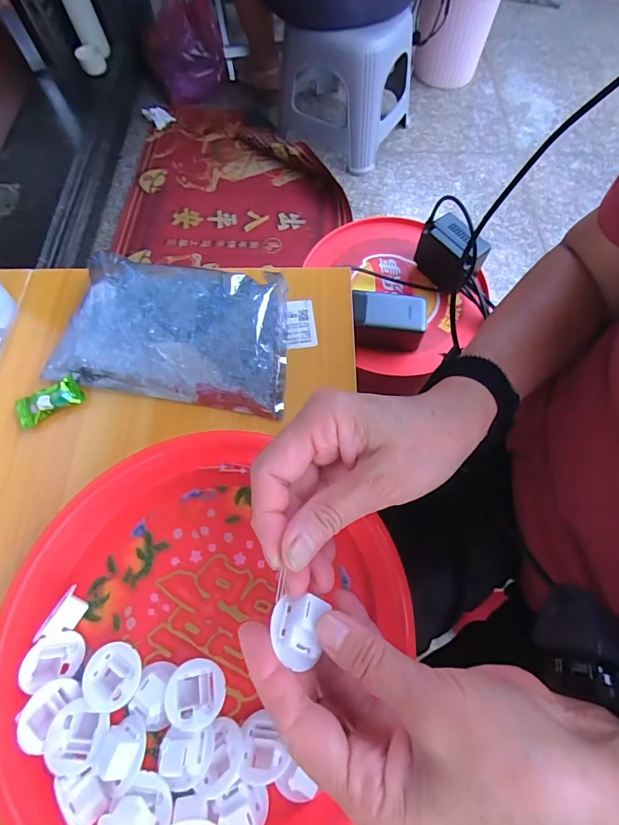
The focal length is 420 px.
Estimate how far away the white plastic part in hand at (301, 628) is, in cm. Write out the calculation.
Edge pixels: (302, 595), (302, 673)
Physical span ≈ 3.6 cm
Apparent span = 673 − 595 = 78 px
Depth = focal length × physical span ÷ apparent span = 420 × 3.6 ÷ 78 = 19.4 cm
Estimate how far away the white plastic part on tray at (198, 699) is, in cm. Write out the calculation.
Edge pixels: (194, 658), (194, 731)
Physical span ≈ 4.2 cm
Apparent span = 731 − 658 = 73 px
Depth = focal length × physical span ÷ apparent span = 420 × 4.2 ÷ 73 = 24.2 cm
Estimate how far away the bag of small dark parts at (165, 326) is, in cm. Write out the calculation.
Edge pixels: (51, 354), (284, 393)
Physical span ≈ 19.3 cm
Apparent span = √((284 − 51)² + (393 − 354)²) = 236 px
Depth = focal length × physical span ÷ apparent span = 420 × 19.3 ÷ 236 = 34.3 cm
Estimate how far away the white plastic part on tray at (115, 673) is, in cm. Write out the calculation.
Edge pixels: (111, 642), (111, 712)
Physical span ≈ 4.1 cm
Apparent span = 712 − 642 = 70 px
Depth = focal length × physical span ÷ apparent span = 420 × 4.1 ÷ 70 = 24.6 cm
